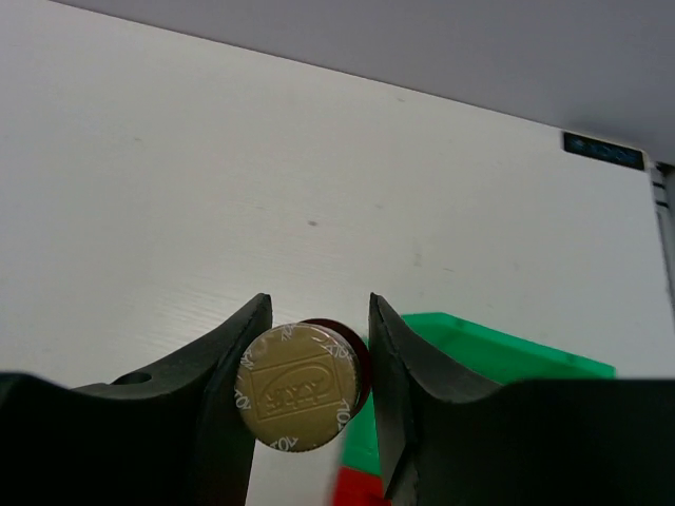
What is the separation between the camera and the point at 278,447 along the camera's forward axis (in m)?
0.090

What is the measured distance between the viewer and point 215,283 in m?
0.381

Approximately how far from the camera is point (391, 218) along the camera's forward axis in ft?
1.421

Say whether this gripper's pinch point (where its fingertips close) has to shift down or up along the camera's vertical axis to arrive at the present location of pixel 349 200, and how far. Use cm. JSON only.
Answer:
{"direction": "up", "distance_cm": 7.8}

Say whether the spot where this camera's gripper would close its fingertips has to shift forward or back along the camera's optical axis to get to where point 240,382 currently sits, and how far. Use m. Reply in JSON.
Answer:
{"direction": "back", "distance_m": 0.058}

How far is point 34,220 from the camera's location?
38.4 centimetres

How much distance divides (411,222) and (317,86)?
8.11 inches

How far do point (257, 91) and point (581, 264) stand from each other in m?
0.410

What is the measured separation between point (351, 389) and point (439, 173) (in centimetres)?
40.9

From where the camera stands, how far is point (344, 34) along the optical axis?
0.469 m

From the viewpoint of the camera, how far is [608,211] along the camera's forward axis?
47.3 centimetres

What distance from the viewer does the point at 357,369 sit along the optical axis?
0.306 ft

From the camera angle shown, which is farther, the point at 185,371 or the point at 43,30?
the point at 43,30

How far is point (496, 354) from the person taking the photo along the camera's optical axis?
0.329 metres

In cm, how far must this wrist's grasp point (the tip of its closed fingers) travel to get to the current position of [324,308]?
23.7

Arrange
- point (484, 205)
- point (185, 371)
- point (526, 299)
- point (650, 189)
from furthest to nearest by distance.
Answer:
point (650, 189) > point (484, 205) > point (526, 299) > point (185, 371)

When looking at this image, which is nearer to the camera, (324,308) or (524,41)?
(324,308)

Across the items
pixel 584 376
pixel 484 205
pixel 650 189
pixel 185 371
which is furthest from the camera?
pixel 650 189

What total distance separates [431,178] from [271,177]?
0.579 feet

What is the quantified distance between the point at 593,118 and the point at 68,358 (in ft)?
2.030

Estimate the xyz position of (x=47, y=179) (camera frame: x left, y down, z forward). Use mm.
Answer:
(286, -79, 403)

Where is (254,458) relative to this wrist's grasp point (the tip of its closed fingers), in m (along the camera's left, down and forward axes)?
(0.060, 0.142, 0.178)

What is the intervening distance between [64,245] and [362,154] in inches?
12.22

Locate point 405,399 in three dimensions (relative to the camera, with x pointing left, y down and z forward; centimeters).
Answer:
(-1.0, 2.1, 6.3)

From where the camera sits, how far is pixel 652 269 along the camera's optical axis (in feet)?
1.469

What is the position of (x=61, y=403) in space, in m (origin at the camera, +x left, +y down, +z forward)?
(0.027, 0.014, 0.040)
